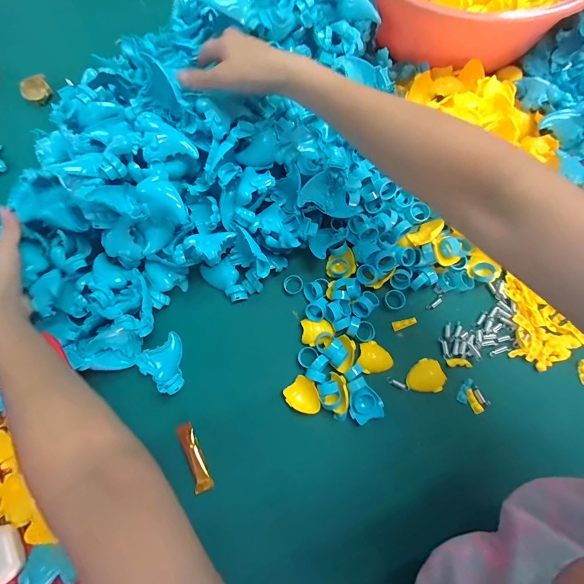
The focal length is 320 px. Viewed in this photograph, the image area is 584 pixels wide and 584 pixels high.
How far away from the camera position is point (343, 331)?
405 mm

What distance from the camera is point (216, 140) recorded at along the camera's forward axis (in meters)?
0.366

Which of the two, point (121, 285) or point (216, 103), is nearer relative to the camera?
point (216, 103)

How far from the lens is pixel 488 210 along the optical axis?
0.768 feet

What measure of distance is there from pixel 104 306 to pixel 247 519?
0.302 m

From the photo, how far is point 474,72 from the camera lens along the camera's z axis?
1.485 feet

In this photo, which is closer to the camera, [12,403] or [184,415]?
[12,403]

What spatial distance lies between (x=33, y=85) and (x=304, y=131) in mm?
486

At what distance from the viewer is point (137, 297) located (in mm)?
392

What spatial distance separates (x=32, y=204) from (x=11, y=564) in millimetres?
393

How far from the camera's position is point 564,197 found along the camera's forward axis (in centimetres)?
20.8

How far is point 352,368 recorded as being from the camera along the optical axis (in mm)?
392

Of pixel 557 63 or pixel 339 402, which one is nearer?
pixel 339 402

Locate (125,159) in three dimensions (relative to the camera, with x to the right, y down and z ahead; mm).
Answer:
(-182, -145, 351)

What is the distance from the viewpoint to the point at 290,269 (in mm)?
441

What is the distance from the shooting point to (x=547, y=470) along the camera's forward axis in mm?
367

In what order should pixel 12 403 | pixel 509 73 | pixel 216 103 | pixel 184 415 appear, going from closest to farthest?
pixel 12 403 < pixel 216 103 < pixel 184 415 < pixel 509 73

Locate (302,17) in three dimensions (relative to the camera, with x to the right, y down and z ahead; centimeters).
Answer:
(1.4, -35.0, 40.5)

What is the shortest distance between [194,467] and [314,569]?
0.176 m

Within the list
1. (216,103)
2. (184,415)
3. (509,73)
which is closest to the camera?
(216,103)

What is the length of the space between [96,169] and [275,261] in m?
0.224

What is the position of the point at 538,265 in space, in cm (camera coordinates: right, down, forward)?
(16.4, -1.8, 21.6)

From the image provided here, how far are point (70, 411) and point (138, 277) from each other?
0.170 metres
